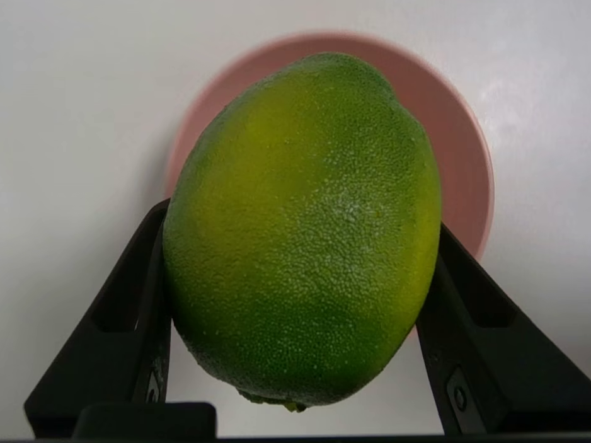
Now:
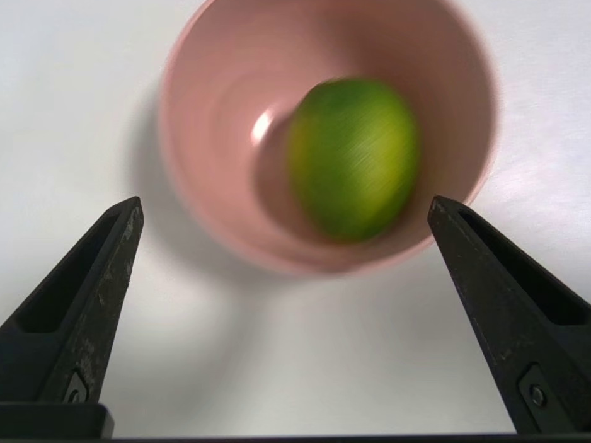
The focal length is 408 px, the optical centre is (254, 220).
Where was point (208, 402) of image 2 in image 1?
out of view
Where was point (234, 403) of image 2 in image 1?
out of view
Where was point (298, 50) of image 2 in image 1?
hidden
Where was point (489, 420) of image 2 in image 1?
hidden
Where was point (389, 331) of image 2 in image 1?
[411, 366]
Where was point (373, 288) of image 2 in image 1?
hidden
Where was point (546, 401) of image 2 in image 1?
on the gripper
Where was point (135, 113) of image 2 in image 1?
[130, 207]
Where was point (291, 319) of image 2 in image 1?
hidden
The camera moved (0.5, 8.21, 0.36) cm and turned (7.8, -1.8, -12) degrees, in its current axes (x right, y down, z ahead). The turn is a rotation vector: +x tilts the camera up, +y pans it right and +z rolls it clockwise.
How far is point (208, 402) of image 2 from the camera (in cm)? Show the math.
In image 1: out of view, so can't triangulate
Depth by eye ≈ 24.1 cm
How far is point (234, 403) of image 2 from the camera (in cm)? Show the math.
In image 1: out of view, so can't triangulate
Depth by eye ≈ 23.9 cm
